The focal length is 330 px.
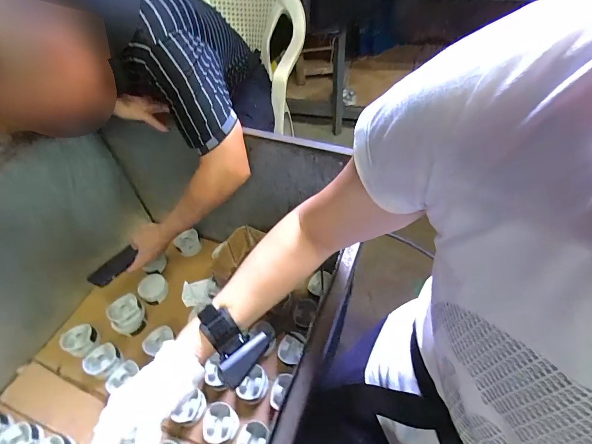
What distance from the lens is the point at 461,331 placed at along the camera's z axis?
233 mm

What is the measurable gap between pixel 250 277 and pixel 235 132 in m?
0.36

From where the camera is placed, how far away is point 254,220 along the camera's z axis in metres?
0.92

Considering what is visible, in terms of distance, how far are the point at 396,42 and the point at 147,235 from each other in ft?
5.83

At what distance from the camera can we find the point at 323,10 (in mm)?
1450

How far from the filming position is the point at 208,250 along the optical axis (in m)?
1.04

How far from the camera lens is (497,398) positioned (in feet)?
0.71

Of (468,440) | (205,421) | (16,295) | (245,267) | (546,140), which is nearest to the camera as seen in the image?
(546,140)

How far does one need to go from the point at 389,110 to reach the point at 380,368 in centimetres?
32.6

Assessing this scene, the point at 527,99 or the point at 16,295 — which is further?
the point at 16,295

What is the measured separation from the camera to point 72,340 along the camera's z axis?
2.748ft

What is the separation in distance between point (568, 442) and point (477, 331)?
0.225 ft

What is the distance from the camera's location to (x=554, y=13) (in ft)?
0.60

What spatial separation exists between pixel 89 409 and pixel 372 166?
891 mm

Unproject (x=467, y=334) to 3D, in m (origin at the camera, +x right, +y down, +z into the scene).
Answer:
(0.117, 0.076, 0.227)

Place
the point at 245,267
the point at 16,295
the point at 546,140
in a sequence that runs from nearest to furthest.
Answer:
the point at 546,140, the point at 245,267, the point at 16,295

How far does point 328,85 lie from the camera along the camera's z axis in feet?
5.49

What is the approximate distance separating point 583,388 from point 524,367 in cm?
2.6

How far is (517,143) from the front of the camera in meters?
0.17

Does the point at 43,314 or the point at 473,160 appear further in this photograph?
the point at 43,314

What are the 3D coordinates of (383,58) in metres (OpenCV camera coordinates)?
(0.470, -0.880, 1.792)

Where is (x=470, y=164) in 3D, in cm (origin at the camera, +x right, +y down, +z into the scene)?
(9.7, -3.2, 18.6)

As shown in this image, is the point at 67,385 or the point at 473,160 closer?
the point at 473,160
